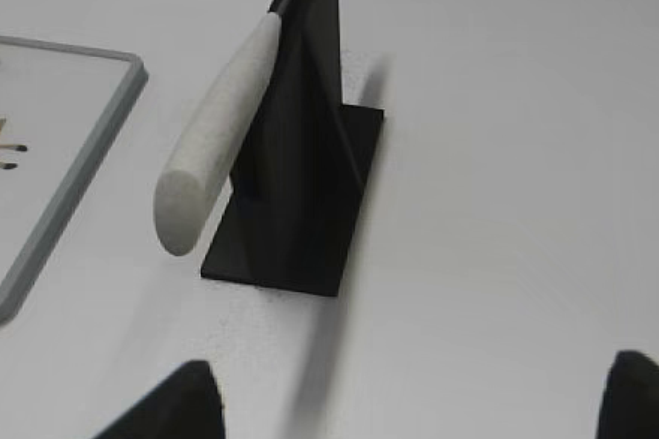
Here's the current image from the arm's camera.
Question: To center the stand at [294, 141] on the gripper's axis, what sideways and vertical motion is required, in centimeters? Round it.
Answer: Shift 6 cm left and 3 cm down.

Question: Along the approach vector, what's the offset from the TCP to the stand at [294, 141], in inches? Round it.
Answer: 11 in ahead.

